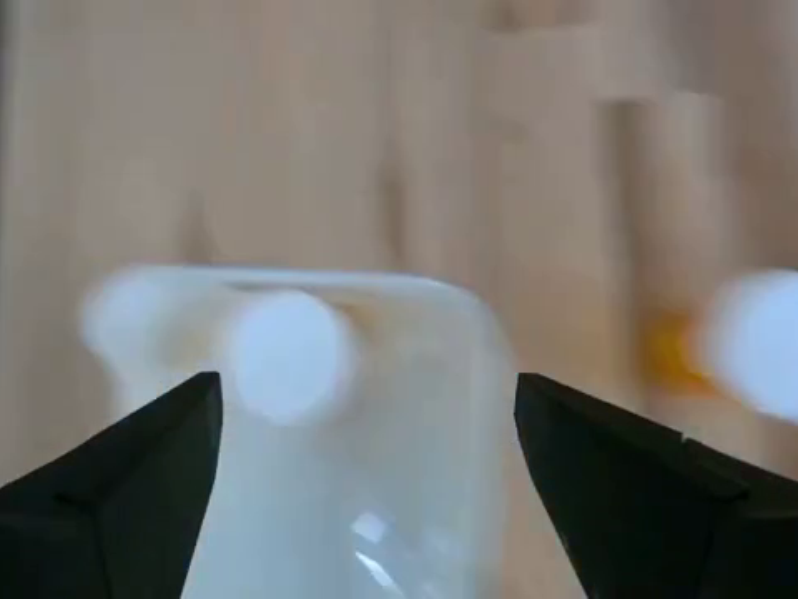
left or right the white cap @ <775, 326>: right
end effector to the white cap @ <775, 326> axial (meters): 0.054
